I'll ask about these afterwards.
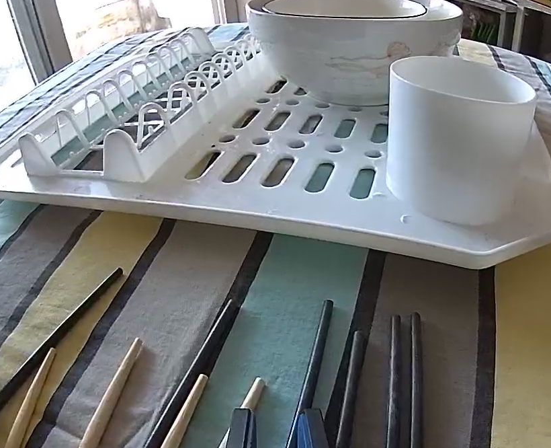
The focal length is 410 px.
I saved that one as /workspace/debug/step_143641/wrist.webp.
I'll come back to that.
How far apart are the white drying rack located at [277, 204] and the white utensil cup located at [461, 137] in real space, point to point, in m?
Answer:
0.090m
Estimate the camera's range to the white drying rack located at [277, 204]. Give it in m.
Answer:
0.199m
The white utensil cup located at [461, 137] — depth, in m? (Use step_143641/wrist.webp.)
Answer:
0.153m
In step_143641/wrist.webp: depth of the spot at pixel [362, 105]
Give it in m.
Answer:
0.290m
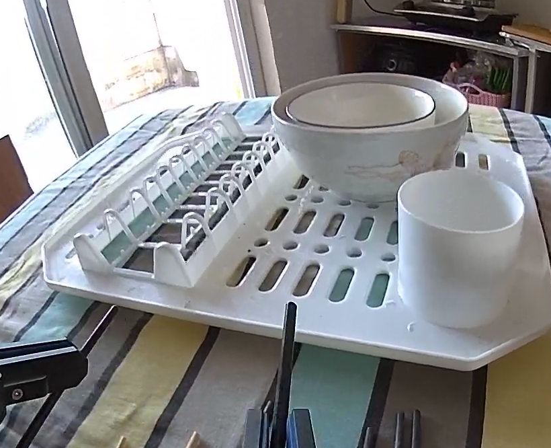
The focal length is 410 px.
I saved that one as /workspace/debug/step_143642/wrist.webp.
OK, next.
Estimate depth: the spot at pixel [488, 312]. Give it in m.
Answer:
0.195m
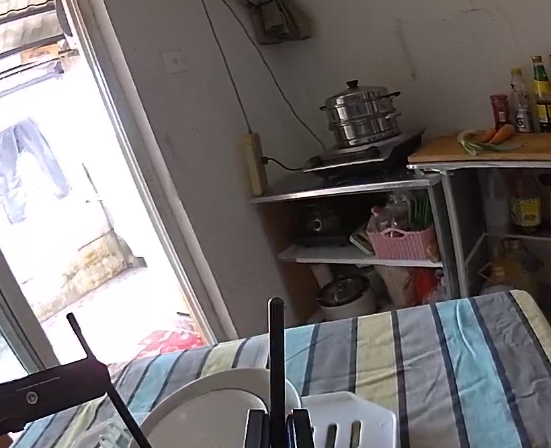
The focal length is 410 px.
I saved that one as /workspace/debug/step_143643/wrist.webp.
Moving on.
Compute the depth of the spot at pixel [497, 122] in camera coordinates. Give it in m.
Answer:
1.280m
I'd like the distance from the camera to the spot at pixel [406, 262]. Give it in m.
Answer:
1.278m
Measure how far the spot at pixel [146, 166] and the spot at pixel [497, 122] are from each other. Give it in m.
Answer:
1.227m
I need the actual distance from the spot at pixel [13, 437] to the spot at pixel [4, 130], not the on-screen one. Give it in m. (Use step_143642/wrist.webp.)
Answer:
1.160m
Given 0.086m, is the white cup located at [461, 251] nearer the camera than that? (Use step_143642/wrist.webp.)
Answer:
nope
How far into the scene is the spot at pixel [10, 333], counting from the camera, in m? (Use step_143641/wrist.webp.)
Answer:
0.164m
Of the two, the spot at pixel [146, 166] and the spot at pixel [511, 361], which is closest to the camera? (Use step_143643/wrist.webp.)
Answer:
the spot at pixel [511, 361]
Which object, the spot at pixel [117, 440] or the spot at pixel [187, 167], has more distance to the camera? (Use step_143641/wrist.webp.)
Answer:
the spot at pixel [187, 167]
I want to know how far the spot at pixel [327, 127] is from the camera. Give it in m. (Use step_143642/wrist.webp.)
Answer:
0.279m
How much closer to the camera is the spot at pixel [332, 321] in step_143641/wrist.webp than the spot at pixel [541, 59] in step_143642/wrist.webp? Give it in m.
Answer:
0.862m
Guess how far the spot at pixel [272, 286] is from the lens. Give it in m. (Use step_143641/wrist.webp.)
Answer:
0.172m
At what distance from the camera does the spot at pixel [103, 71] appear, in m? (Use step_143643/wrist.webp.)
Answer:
1.301m
